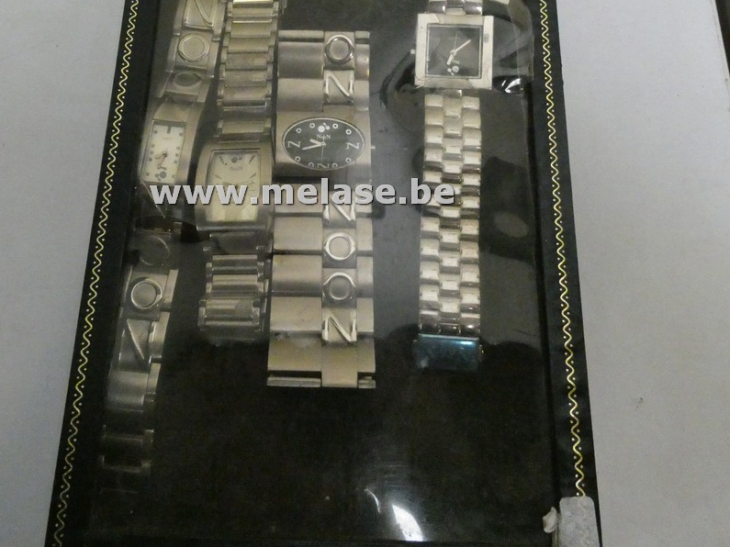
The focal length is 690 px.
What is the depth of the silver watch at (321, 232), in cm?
22.5
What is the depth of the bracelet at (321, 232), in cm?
22.5
